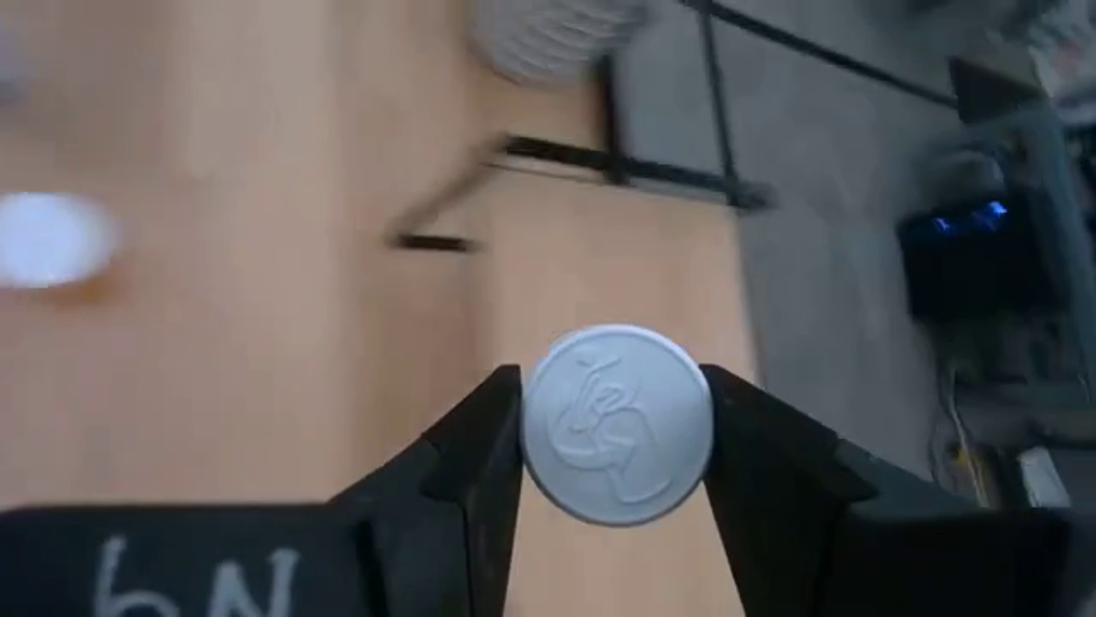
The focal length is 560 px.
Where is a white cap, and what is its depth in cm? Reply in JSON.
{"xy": [619, 420], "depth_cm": 9.1}
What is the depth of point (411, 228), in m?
0.42
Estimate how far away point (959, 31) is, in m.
3.54
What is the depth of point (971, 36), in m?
3.51
